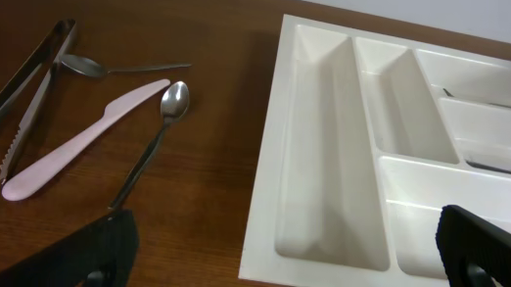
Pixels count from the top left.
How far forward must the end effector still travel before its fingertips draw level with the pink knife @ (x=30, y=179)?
4.5 in or so.
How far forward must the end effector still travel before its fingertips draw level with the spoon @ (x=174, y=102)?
8.2 in or so.
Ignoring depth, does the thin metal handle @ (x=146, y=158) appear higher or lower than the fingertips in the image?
In the image, the thin metal handle @ (x=146, y=158) appears higher than the fingertips.
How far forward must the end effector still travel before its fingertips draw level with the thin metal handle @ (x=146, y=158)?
6.1 in or so.
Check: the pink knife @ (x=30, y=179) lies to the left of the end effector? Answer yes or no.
Yes
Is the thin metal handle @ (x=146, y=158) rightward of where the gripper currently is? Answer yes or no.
No
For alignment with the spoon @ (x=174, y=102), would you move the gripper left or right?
Looks like left.
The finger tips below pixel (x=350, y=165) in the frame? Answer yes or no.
Yes.
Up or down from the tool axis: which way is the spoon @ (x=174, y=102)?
To aim directly at the spoon @ (x=174, y=102), the end effector must shift, in its own frame, down.
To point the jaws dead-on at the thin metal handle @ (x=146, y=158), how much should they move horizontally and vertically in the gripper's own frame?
It's 4.8 in left and 3.3 in down.
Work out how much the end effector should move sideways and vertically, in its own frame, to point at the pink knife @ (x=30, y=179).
The gripper should go 7.5 in left and 2.9 in down.
